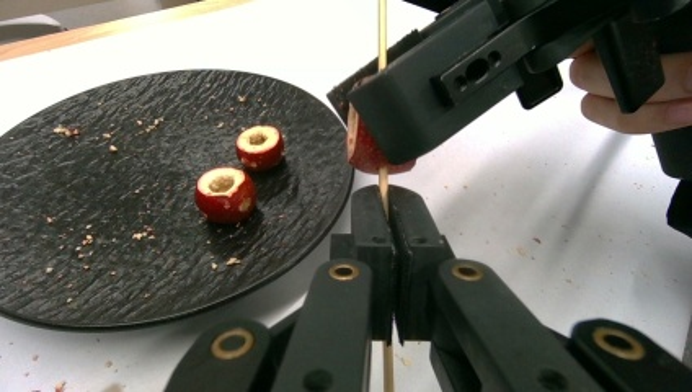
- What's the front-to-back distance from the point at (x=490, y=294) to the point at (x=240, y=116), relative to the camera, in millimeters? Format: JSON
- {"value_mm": 192}
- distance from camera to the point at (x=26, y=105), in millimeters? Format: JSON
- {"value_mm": 268}
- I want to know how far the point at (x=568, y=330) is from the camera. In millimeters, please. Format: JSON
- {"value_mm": 170}
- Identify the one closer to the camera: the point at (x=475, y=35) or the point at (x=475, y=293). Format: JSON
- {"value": "point at (x=475, y=293)"}
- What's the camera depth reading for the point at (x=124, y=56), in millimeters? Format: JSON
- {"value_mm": 330}
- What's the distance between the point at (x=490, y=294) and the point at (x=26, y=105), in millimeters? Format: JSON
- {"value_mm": 349}
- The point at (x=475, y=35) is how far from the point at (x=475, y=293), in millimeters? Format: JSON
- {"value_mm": 76}
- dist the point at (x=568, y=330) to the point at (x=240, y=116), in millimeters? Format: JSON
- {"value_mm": 237}
